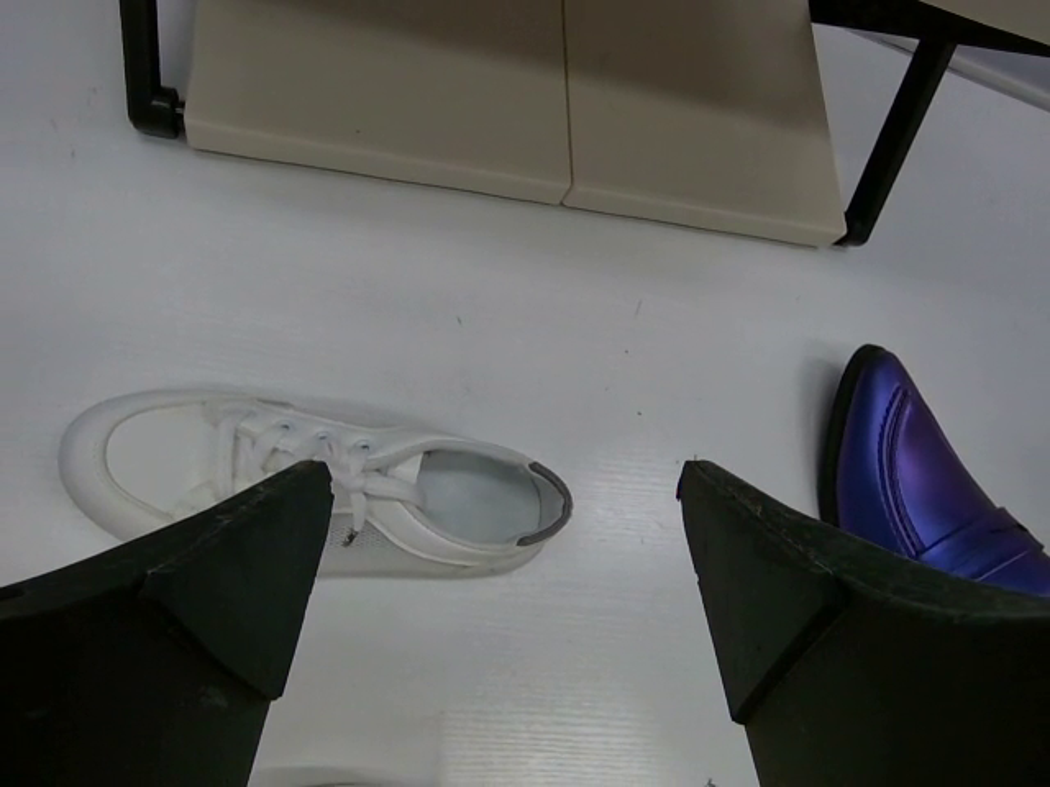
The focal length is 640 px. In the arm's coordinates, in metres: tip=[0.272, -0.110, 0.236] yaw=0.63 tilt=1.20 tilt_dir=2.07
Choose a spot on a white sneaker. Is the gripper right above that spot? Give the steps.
White sneaker: at (509, 500)
Going straight down, the gripper lands at: (403, 533)
Error right in the picture ~ 0.070 m
Error up in the picture ~ 0.026 m
Picture right, in the arm's axes = (cos(yaw), sin(yaw)) = (cos(0.63), sin(0.63)) = (0.808, 0.589)
Picture up, in the arm's axes = (-sin(yaw), cos(yaw)) = (-0.589, 0.808)
Move = error right * picture right + error up * picture up = 0.070 * (0.808, 0.589) + 0.026 * (-0.589, 0.808) = (0.041, 0.062) m
New position = tip + move = (0.272, -0.110) + (0.041, 0.062) = (0.313, -0.048) m
Length of the move = sqrt(0.041**2 + 0.062**2) = 0.074 m
Lined up (within 0.02 m)? 0.074 >= 0.02, so no
